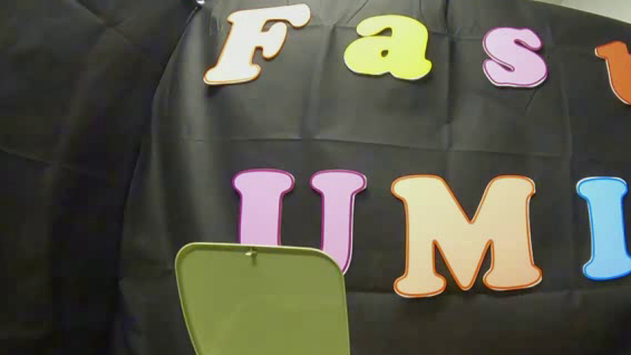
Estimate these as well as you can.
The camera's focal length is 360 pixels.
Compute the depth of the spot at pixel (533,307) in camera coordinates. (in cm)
60

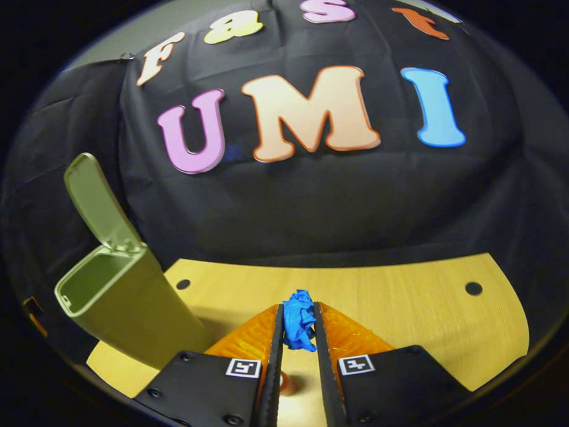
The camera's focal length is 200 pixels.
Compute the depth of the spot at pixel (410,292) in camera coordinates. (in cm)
35

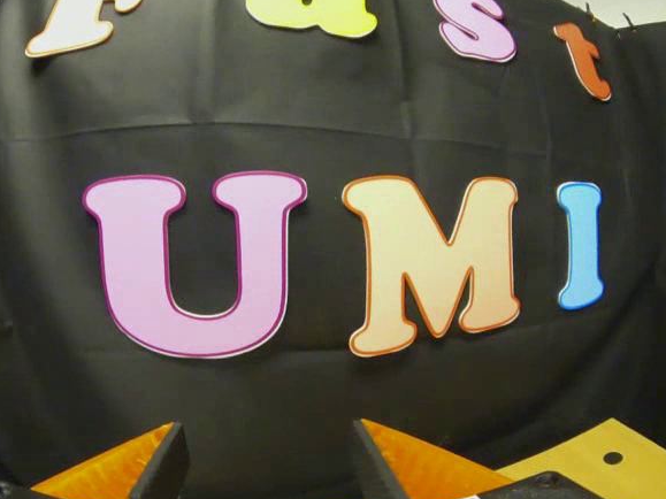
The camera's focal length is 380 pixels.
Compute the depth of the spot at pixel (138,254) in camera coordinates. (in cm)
43

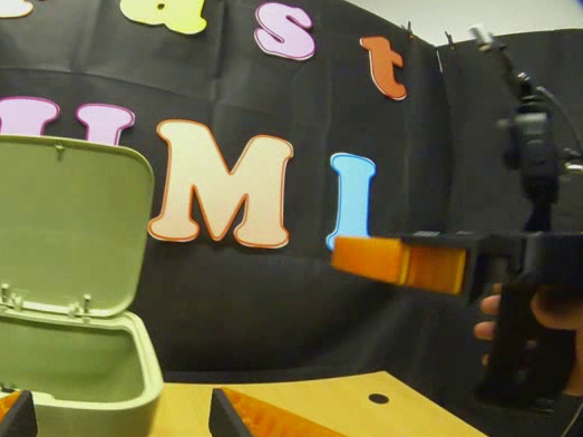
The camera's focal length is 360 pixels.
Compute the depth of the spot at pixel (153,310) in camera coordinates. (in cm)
69

